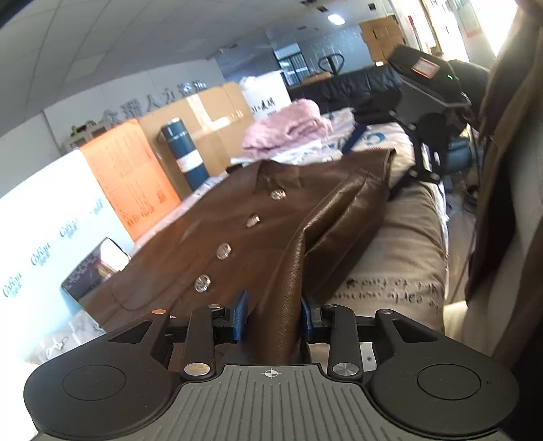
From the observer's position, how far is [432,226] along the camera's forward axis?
0.722 feet

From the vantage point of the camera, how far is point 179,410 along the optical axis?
43 millimetres

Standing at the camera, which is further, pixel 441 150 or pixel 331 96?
pixel 331 96

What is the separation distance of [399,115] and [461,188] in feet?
4.860

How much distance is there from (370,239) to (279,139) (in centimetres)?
37.8

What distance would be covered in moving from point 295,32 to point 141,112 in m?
3.713

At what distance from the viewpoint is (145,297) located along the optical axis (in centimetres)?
28.2

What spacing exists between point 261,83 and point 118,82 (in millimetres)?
3869

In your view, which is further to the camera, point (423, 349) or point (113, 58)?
point (113, 58)

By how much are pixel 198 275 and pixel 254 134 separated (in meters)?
0.403

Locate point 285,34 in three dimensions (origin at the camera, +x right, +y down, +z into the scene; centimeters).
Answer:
(30.6, -439.8, 437.1)

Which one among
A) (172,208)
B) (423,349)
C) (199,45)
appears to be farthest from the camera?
(199,45)

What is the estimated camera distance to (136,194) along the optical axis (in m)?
0.554

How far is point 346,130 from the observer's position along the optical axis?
0.560 meters

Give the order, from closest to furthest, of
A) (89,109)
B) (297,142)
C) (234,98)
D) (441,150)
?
(441,150), (297,142), (234,98), (89,109)

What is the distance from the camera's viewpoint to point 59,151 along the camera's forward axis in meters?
2.530

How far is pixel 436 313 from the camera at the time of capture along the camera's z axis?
0.495 ft

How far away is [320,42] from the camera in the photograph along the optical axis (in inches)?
172.47

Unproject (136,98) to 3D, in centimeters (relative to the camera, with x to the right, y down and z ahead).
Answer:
(-227.4, -226.5, 341.9)

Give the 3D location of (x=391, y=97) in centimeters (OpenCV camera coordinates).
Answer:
(14.3, -16.1, 24.8)

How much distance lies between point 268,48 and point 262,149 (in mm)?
5599

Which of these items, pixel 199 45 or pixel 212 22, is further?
pixel 199 45

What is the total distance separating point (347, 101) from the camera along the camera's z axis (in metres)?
1.612
